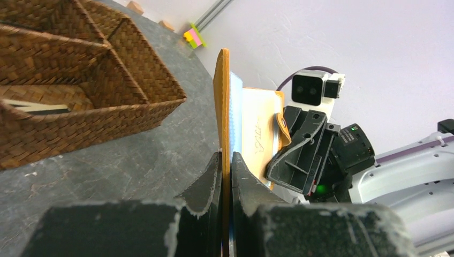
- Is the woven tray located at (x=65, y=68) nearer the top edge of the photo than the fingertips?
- Yes.
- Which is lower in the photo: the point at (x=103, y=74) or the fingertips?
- The fingertips.
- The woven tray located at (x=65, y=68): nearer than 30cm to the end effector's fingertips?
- Yes.
